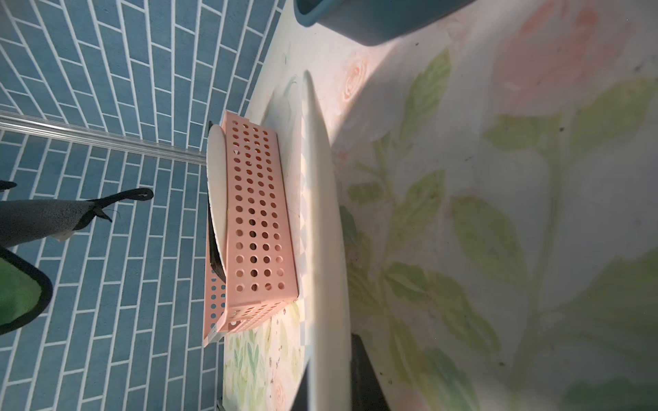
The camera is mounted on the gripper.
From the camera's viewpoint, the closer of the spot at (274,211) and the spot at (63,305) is the spot at (274,211).
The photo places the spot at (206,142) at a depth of thirty-two inches.
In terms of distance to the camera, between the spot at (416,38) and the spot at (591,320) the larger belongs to the spot at (416,38).
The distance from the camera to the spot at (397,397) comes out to six inches.
